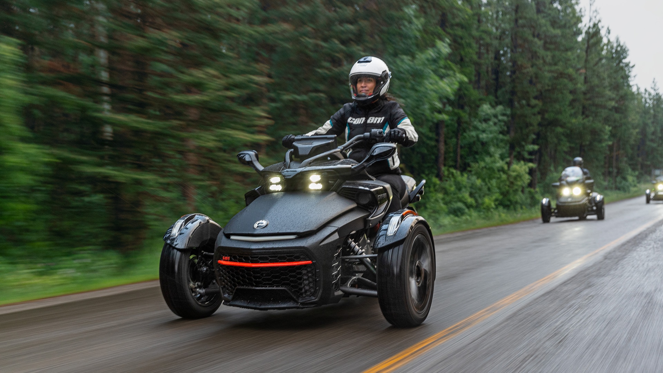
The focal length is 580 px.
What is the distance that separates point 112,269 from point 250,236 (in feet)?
15.8

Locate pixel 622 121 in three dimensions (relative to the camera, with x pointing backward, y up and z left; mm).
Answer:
(-67562, 7646, -34133)

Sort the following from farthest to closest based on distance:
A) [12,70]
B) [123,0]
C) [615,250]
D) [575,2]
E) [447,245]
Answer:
[575,2] → [447,245] → [615,250] → [123,0] → [12,70]

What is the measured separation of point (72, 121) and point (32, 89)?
2.66 ft

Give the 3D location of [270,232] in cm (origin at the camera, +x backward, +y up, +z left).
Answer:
(-460, -37, 49)

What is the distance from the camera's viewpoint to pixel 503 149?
33938 millimetres

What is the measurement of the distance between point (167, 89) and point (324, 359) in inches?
247

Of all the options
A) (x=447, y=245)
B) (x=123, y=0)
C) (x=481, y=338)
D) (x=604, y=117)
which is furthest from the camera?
(x=604, y=117)

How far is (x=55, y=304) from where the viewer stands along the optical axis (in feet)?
20.4

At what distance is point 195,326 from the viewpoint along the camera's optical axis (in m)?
5.08

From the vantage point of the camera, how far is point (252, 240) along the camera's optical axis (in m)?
4.63

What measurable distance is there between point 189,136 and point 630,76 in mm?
81722

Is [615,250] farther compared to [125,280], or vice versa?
[615,250]

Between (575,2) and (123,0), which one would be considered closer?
(123,0)

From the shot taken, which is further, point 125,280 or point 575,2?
point 575,2

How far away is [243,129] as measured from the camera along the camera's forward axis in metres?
9.94

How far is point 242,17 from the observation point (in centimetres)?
992

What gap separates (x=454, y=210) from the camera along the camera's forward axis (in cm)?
2678

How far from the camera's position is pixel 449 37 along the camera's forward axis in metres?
21.6

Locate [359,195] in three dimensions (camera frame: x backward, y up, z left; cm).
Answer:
(-525, -8, -26)

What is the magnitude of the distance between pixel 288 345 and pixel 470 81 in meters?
31.9

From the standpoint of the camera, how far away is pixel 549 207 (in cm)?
1986

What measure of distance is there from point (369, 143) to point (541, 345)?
2579 millimetres
